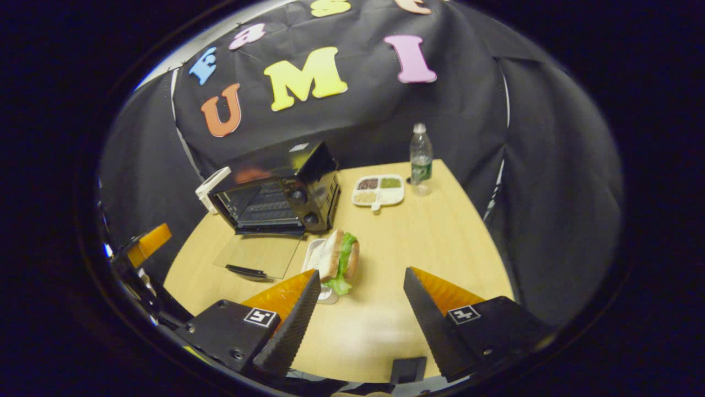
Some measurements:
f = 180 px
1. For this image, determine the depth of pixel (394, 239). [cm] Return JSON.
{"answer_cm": 38.5}
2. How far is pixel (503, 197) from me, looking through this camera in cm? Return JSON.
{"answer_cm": 62.2}
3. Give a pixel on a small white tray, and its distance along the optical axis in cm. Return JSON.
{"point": [327, 298], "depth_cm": 25.8}
